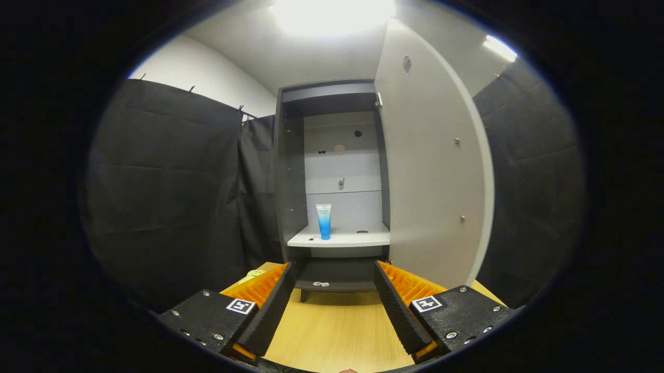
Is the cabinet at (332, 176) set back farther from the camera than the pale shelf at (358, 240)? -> Yes
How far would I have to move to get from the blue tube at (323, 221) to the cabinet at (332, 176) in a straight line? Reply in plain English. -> The blue tube at (323, 221) and the cabinet at (332, 176) are 11.4 inches apart.
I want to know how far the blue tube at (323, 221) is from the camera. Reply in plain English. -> The blue tube at (323, 221) has a depth from the camera of 20.7 inches.
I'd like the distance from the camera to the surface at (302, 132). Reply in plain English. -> The distance from the camera to the surface at (302, 132) is 28.8 inches.
